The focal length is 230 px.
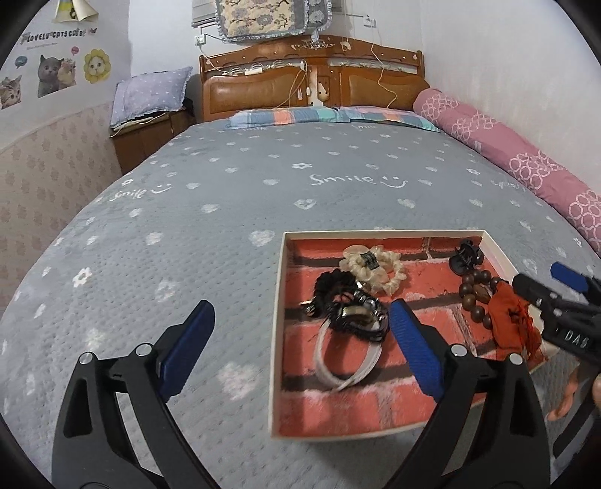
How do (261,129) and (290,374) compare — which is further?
(261,129)

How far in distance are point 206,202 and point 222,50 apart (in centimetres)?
167.3

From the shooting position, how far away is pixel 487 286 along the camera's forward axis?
0.803ft

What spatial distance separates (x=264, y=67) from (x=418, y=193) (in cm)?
158.2

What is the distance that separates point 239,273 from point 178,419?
0.643 ft

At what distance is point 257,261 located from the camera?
31.2 cm

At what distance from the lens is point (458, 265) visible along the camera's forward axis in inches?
10.57

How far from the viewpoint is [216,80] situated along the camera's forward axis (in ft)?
4.476

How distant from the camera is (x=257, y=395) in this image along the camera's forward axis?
0.170 metres

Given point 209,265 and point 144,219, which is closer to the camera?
point 209,265

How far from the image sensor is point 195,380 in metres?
0.176

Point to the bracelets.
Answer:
(349, 309)

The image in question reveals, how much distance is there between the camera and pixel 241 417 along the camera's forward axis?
0.497ft

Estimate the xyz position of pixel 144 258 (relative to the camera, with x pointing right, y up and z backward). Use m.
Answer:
(-0.251, -0.030, -0.313)

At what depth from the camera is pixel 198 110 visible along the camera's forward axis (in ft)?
4.833

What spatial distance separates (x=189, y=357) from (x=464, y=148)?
4.256ft

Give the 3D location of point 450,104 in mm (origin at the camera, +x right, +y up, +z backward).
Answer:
(977, 886, -1093)

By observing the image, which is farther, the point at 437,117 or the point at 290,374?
the point at 437,117
